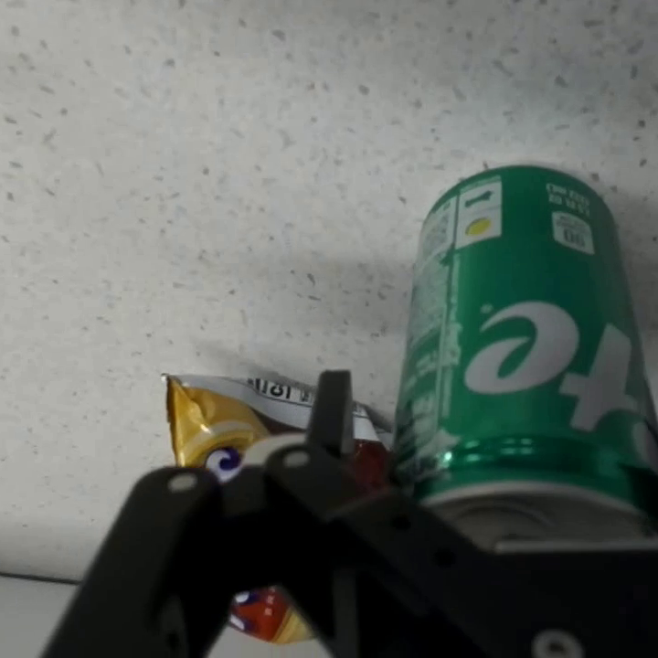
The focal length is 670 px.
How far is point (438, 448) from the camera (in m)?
0.132
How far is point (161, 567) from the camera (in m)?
0.090
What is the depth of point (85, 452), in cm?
31.8
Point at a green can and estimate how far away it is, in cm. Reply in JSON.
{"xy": [528, 455], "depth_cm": 12.3}
